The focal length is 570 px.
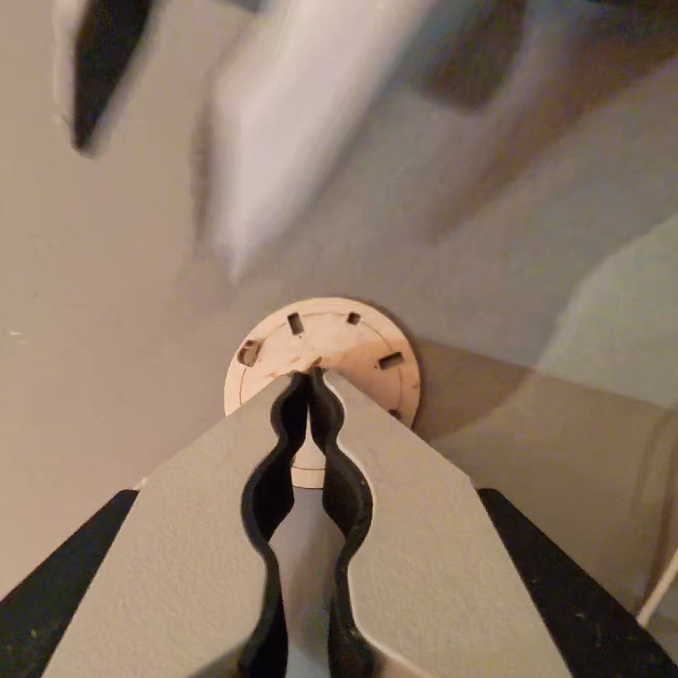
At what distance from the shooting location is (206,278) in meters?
0.175

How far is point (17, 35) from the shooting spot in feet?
0.745

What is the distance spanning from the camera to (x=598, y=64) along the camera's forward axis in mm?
180

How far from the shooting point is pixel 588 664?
6.4 cm

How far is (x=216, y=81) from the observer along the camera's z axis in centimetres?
20.2

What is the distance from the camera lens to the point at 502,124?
0.583 ft

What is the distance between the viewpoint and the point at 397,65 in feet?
0.292

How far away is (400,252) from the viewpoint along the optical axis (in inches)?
6.58

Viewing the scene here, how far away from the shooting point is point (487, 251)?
163 mm
